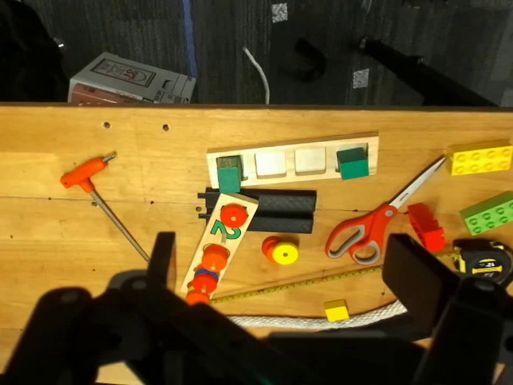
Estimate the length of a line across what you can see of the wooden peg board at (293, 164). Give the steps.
True size ≈ 5.5 cm
Edges: (291, 141), (295, 181)
Size in pixels = √((295 - 291)² + (181 - 141)²) = 40 px
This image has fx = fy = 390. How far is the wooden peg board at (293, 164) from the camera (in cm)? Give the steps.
Distance from the camera = focal length · true size / size in pixels = 390 · 5.5 / 40 = 53.6 cm
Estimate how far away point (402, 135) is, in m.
0.486
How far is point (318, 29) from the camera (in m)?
1.262
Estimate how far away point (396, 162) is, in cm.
50.5
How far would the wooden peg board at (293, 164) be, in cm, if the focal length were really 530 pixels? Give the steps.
Distance from the camera = focal length · true size / size in pixels = 530 · 5.5 / 40 = 72.9 cm
